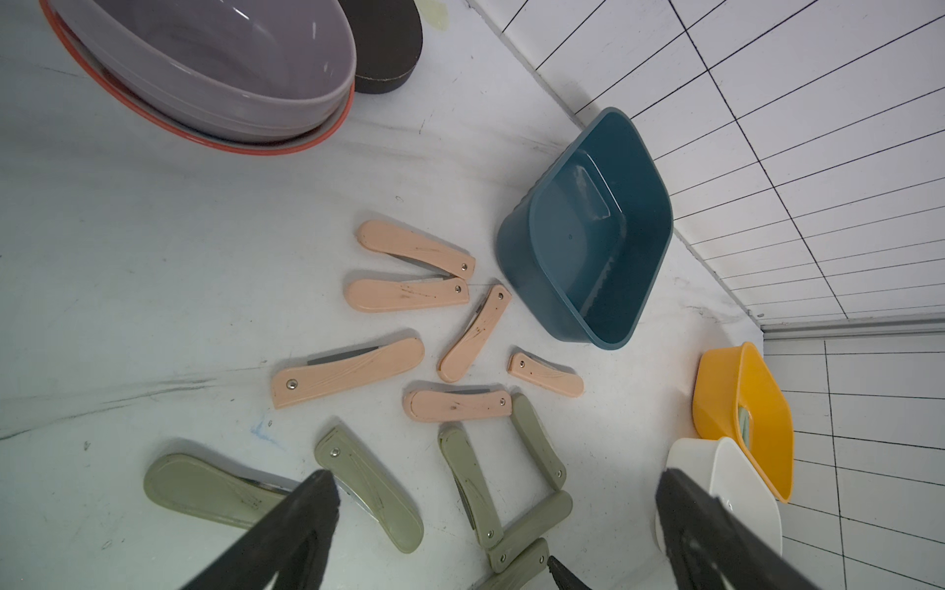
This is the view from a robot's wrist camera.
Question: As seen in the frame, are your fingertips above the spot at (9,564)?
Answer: yes

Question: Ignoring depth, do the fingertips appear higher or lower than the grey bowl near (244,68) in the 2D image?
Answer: lower

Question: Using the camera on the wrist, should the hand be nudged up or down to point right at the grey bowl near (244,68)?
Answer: up

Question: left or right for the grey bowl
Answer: left

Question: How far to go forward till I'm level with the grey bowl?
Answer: roughly 0.166 m

